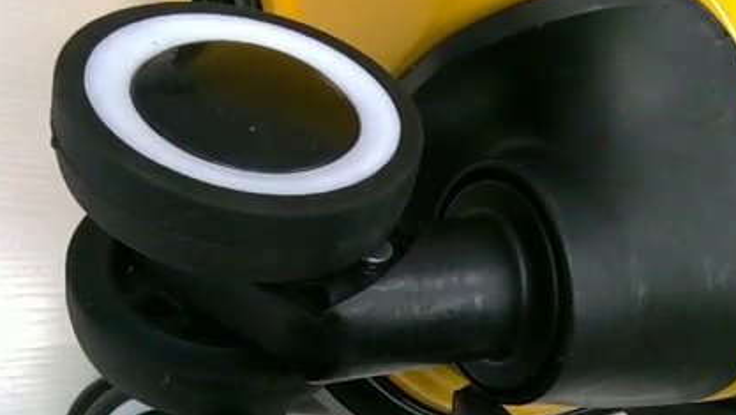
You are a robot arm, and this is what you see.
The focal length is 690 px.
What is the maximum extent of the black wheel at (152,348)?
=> The estimate for the length of the black wheel at (152,348) is 37 mm.
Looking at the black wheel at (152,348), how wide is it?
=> Edge to edge, the black wheel at (152,348) spans 17 mm.
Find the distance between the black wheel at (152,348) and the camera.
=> From the lens, the black wheel at (152,348) is about 106 mm away.
